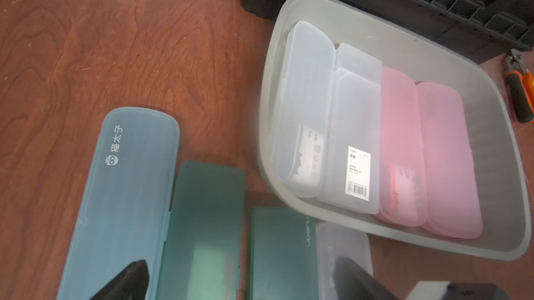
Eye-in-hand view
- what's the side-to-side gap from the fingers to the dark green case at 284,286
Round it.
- Right 0.04 m.
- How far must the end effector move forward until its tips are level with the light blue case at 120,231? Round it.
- 0.07 m.
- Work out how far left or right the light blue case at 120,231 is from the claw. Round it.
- Left 0.11 m.
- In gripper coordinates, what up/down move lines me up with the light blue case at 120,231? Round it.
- Down 0.05 m.
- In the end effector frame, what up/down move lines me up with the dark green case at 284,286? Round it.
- Down 0.10 m.
